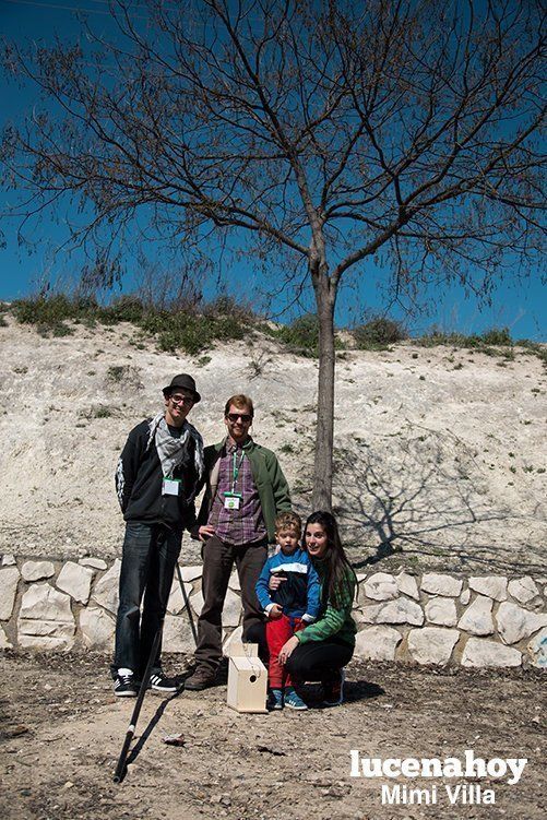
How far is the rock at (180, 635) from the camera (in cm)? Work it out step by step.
Edge pixels: (184, 611), (184, 654)
Real size ~ 32.4 cm
Size in pixels = 654 - 611 = 43 px
Focal length ~ 790 px
Depth = focal length * real size / size in pixels = 790 * 32.4 / 43 = 595.3 cm
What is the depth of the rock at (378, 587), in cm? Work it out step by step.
Edge pixels: (362, 587), (398, 587)
Real size ~ 27.8 cm
Size in pixels = 398 - 362 = 36 px
Depth = focal length * real size / size in pixels = 790 * 27.8 / 36 = 610.1 cm
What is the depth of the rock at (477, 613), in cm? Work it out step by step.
Edge pixels: (477, 595), (477, 636)
Real size ~ 31.1 cm
Size in pixels = 636 - 595 = 41 px
Depth = focal length * real size / size in pixels = 790 * 31.1 / 41 = 599.2 cm
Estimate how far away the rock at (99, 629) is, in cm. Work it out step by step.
Edge pixels: (96, 606), (96, 650)
Real size ~ 33.9 cm
Size in pixels = 650 - 606 = 44 px
Depth = focal length * real size / size in pixels = 790 * 33.9 / 44 = 608.7 cm
